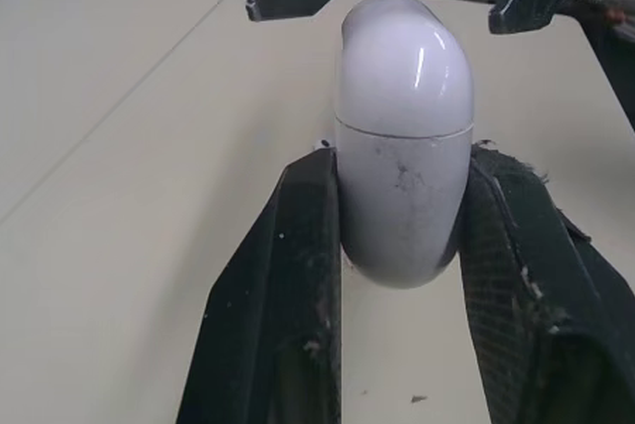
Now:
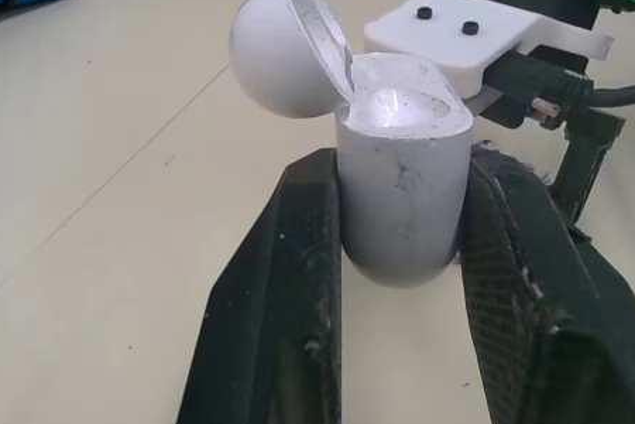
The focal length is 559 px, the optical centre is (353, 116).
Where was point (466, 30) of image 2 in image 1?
moved
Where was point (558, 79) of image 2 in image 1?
moved
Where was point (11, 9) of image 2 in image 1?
out of view
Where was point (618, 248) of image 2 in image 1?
hidden
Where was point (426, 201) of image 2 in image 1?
moved
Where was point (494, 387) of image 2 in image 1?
on the gripper
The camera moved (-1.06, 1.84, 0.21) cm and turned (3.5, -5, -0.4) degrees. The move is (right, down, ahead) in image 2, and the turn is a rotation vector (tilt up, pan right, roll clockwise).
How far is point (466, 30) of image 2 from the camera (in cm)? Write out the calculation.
In image 1: it moved, so can't triangulate
Estimated depth ~ 18.0 cm
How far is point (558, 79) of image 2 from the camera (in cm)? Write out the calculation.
In image 1: it moved, so can't triangulate
Estimated depth ~ 17.7 cm
